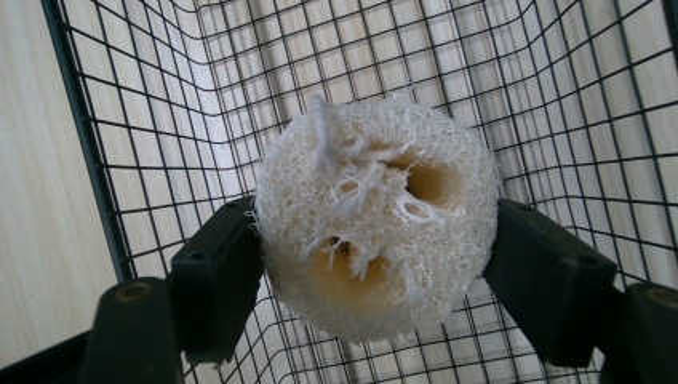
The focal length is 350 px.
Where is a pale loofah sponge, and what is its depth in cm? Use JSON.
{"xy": [378, 191], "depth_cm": 6.7}
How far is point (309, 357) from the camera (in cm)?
17.2
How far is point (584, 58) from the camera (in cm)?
14.7
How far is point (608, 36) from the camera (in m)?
0.14
